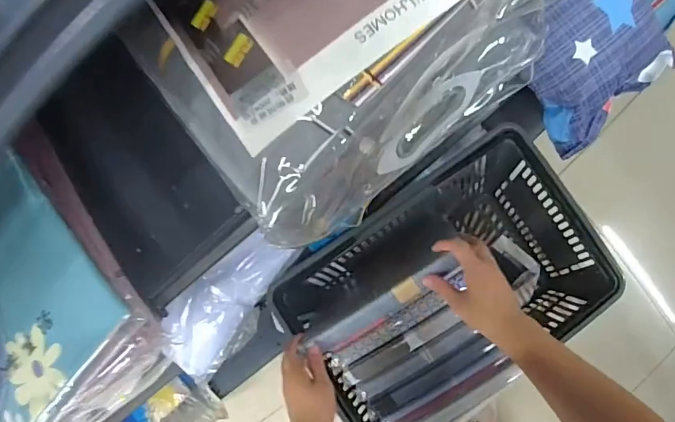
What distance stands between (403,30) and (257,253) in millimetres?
496

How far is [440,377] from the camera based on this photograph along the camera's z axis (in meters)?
0.63

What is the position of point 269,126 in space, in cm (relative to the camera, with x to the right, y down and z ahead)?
(-4.4, -5.5, 31.1)

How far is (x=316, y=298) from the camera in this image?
76.1 cm

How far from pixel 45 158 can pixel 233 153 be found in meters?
0.32

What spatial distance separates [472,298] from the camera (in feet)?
1.62

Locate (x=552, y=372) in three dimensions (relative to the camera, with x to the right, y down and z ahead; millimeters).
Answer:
(204, 151, 407)

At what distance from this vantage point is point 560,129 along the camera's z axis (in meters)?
0.71

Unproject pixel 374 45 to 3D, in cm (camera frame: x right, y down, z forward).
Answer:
(2.4, -10.4, 29.5)

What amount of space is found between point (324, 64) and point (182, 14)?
119 millimetres

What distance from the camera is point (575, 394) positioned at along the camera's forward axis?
1.248 feet

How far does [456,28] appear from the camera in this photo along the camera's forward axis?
308mm

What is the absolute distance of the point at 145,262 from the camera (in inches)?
19.37

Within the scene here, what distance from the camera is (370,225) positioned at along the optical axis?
2.394 ft

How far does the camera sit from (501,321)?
463 mm
